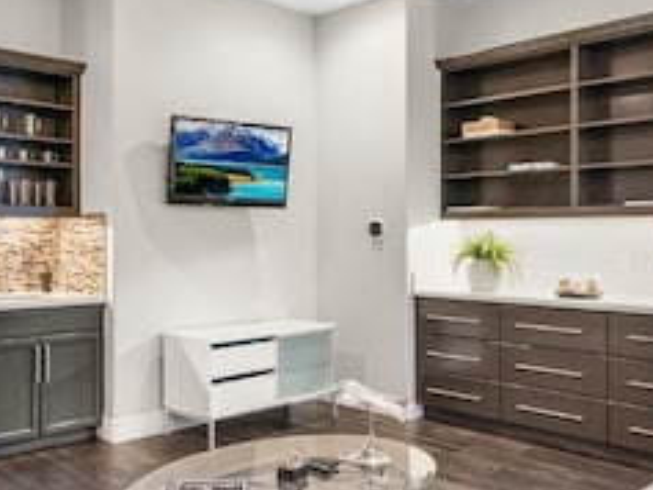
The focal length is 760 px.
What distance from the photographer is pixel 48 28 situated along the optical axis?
16.5 feet

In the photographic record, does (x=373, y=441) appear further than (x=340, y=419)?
No

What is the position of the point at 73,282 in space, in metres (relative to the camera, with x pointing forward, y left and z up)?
(4.96, 1.72, -0.25)

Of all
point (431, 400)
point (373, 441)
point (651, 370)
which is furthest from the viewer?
point (431, 400)

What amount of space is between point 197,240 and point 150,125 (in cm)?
85

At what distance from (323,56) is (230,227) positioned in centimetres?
159

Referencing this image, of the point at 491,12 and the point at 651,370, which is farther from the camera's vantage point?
the point at 491,12

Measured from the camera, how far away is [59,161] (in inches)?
196

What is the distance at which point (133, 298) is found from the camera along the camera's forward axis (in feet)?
15.5

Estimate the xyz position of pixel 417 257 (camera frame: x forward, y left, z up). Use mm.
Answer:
(5451, -611, -78)

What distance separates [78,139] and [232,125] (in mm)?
1034

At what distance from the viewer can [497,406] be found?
502 cm

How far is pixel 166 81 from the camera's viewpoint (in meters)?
4.90

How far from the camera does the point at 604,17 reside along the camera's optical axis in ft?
16.6

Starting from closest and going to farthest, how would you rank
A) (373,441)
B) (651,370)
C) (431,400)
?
(373,441) → (651,370) → (431,400)

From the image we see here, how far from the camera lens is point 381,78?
551cm

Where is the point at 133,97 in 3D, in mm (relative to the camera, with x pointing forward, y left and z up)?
(4713, 1250, 948)

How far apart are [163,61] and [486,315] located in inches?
106

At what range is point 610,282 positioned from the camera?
17.1 ft

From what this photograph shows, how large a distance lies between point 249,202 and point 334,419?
1633mm

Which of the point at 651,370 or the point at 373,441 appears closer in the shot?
the point at 373,441

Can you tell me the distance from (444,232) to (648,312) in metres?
1.67

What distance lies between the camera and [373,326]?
18.3 feet
